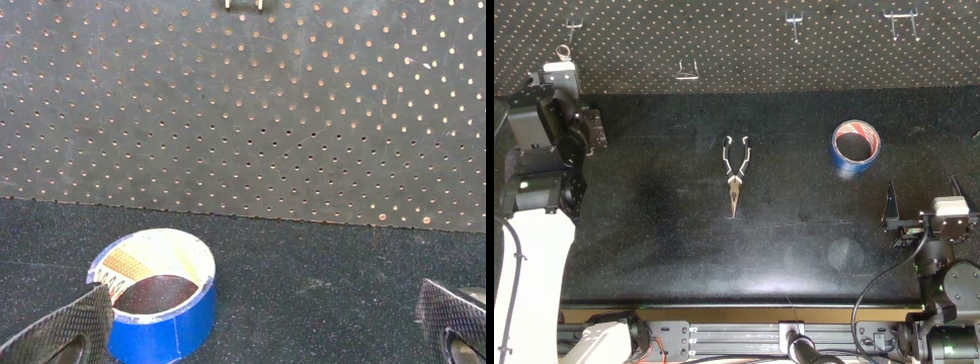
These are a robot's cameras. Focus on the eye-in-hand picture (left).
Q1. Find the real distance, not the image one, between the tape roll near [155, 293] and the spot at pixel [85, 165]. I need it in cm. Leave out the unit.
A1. 17.5

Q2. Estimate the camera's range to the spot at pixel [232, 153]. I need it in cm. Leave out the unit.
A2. 34.9

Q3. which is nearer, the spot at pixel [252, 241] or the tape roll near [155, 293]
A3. tape roll near [155, 293]

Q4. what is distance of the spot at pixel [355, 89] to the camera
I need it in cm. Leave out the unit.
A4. 30.7

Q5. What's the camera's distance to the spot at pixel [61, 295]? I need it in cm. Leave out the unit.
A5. 28.2

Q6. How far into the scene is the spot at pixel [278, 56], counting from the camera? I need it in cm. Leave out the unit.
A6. 30.3

